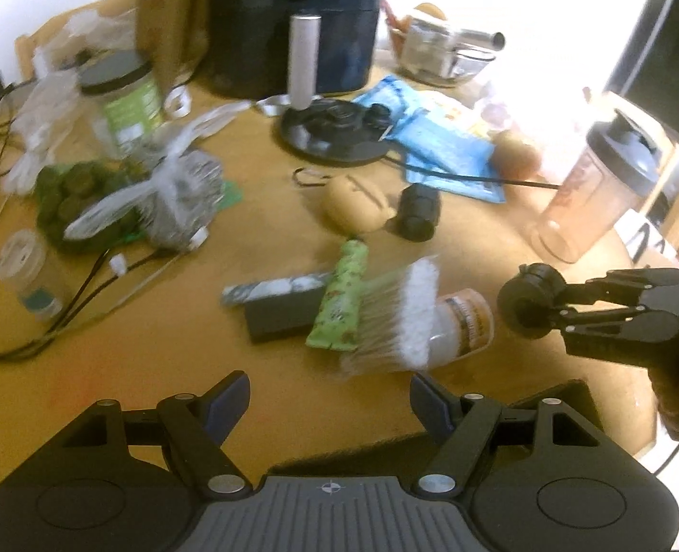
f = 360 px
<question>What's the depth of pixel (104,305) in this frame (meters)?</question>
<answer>~0.246 m</answer>
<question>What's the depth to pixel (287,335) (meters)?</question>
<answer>~0.256 m</answer>
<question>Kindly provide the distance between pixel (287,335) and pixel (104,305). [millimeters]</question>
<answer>~159 mm</answer>
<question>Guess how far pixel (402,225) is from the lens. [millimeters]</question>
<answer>~322 mm</answer>
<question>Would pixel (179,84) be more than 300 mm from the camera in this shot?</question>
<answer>Yes</answer>
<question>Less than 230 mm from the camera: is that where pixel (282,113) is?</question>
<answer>No</answer>
